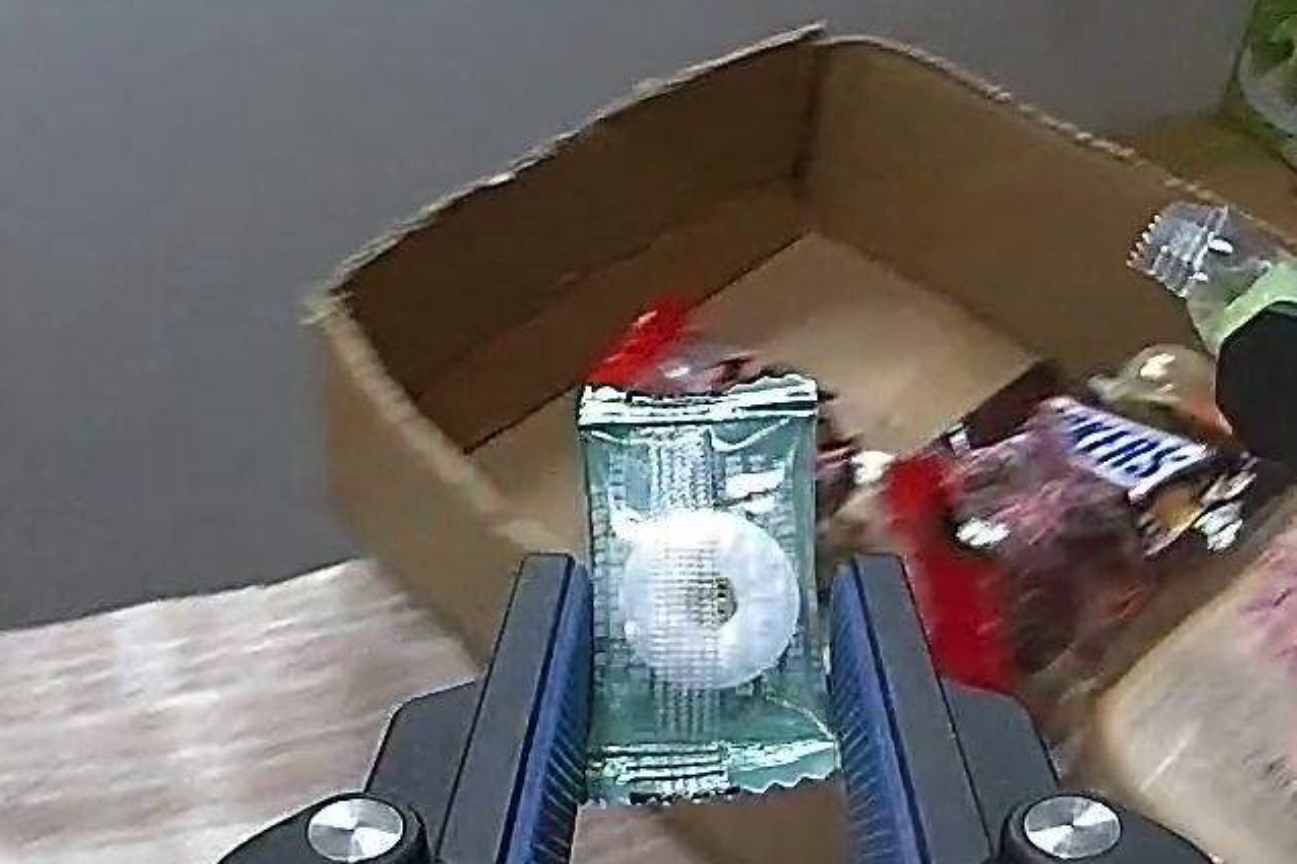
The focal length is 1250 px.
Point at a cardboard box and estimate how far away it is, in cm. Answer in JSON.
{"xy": [865, 216], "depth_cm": 33.6}
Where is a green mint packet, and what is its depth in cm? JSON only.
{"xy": [708, 694], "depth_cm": 11.9}
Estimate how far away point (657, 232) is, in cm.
30.3
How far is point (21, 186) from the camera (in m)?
0.565
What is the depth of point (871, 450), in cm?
28.5
